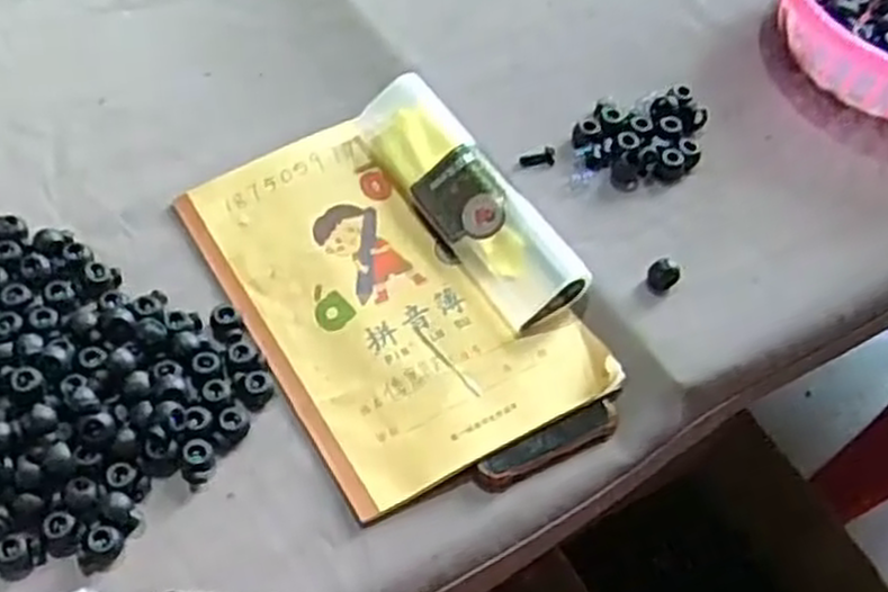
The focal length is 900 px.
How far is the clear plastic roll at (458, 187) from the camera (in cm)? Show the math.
Endpoints: (380, 93), (559, 311)
Actual size: about 14.5 cm
Size in the image = sqrt((559 - 380)^2 + (311 - 93)^2) = 282 px
Distance = focal length * actual size / size in the image = 900 * 14.5 / 282 = 46.3 cm
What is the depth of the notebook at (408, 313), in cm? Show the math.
Endpoints: (308, 137), (496, 453)
Actual size: about 18.2 cm
Size in the image = sqrt((496 - 308)^2 + (453 - 137)^2) = 368 px
Distance = focal length * actual size / size in the image = 900 * 18.2 / 368 = 44.5 cm
